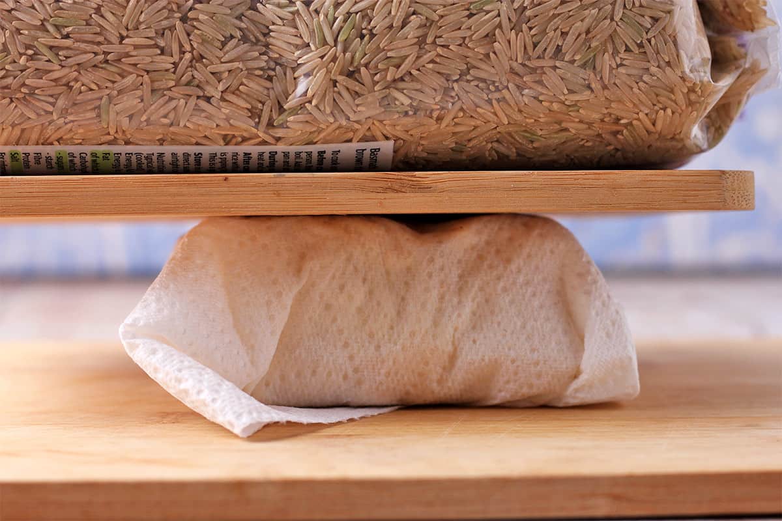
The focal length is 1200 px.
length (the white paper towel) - 12.0 centimetres.
